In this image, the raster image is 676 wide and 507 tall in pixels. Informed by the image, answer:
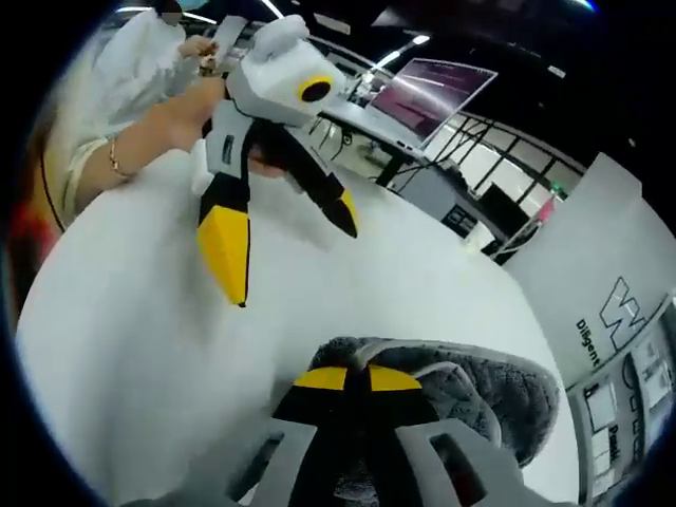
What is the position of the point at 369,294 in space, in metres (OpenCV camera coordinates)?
(0.022, 0.034, 0.241)

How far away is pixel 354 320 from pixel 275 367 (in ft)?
0.293

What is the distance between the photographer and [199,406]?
90 mm

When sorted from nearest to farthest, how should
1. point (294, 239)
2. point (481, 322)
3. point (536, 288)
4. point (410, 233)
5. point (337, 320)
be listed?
point (337, 320) → point (294, 239) → point (481, 322) → point (410, 233) → point (536, 288)

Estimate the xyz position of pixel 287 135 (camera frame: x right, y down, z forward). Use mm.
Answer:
(-56, -116, 175)

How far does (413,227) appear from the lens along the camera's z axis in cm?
45.4

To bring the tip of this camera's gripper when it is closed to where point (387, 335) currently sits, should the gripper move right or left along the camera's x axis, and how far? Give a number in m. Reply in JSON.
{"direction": "right", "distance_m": 0.027}

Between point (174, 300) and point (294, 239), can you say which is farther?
point (294, 239)

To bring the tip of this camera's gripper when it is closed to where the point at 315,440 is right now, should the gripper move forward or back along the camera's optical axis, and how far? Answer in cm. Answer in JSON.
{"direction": "back", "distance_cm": 7.6}

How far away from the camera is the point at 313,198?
0.218 m

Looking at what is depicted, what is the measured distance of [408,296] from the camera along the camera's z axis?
0.906 ft

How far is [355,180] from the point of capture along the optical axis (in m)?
0.468

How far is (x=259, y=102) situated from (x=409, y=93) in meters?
0.464

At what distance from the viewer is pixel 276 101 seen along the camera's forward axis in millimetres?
120

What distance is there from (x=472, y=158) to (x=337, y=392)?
494.6 centimetres

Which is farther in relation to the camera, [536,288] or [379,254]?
[536,288]

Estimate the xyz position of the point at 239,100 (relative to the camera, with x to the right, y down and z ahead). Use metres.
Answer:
(-0.078, -0.115, 0.113)

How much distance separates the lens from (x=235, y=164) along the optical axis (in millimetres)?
119

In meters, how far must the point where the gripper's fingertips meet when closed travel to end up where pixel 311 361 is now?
0.051

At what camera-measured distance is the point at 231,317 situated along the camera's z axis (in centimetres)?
14.3

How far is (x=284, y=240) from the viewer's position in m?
0.228

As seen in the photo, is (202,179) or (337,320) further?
(337,320)

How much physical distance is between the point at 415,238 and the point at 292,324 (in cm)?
32.1

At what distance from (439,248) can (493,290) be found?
214 millimetres

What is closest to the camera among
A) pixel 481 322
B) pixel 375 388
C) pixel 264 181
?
pixel 375 388

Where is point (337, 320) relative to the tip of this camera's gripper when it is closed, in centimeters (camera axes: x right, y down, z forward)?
(-2.2, -0.4, 6.6)

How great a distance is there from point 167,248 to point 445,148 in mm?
5685
